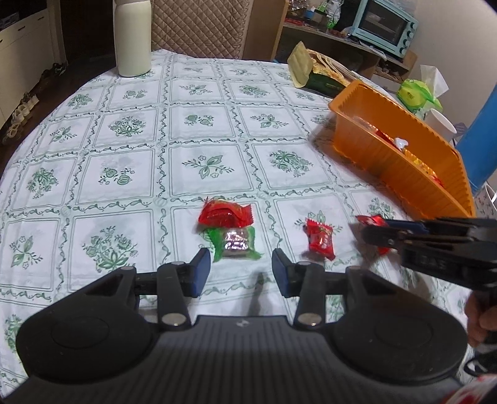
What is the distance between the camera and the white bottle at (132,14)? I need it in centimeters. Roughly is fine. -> 26 cm
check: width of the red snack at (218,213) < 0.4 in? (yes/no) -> no
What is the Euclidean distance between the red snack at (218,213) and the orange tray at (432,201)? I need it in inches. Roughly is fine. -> 11 in
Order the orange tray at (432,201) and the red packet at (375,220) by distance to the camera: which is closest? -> the red packet
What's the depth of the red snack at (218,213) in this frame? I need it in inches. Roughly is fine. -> 8 in
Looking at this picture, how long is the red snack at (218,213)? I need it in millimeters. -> 45 mm
